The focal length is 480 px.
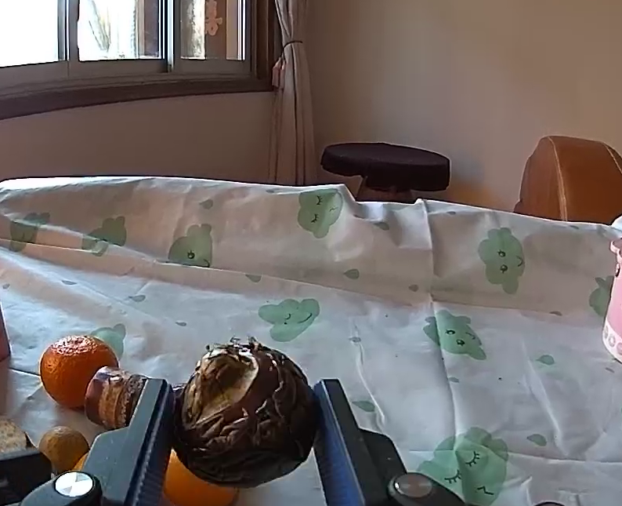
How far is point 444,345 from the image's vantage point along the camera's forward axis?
0.33m

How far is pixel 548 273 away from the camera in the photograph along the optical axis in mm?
405

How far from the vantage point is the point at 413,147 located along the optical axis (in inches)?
98.02

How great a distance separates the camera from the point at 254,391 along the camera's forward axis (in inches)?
4.08

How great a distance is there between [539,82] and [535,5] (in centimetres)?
39.5

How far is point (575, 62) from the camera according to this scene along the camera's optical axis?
1.99m

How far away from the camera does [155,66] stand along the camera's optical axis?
1.76m

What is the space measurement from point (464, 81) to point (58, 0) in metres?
1.89

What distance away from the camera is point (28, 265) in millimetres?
396

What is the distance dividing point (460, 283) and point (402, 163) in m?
1.70

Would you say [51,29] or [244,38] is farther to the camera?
[244,38]

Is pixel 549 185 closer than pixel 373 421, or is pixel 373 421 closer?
pixel 373 421

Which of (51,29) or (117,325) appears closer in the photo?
(117,325)

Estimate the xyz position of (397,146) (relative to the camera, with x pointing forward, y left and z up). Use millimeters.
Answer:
(2392, -450, 539)

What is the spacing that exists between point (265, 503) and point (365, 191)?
204.6cm

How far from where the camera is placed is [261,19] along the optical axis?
2237 mm

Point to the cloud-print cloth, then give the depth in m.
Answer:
(508,435), 0.240 m

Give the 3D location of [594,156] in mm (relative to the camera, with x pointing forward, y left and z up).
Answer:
(1265, -877, 293)
